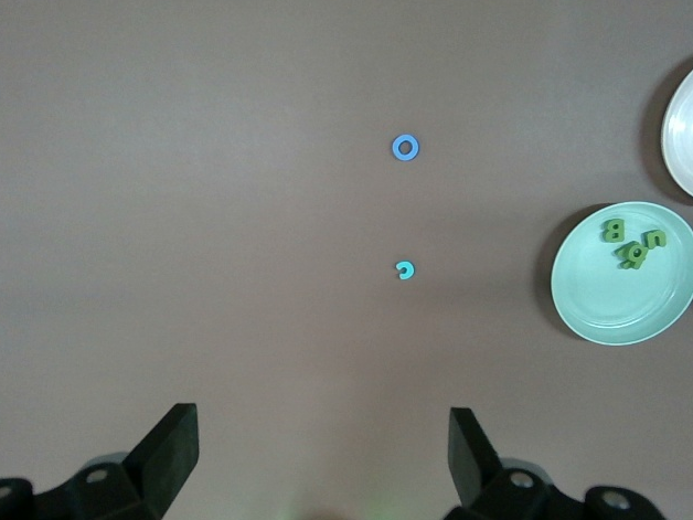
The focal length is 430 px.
Q: Compute the depth of the green plate at (612, 311) in camera coordinates.
A: Approximately 23.3 inches.
Q: How far does point (384, 467) lie from the point of view of this shot?
A: Looks like 25.7 inches.
Q: how far away is point (123, 274) from the green plate at (612, 311)
A: approx 27.2 inches
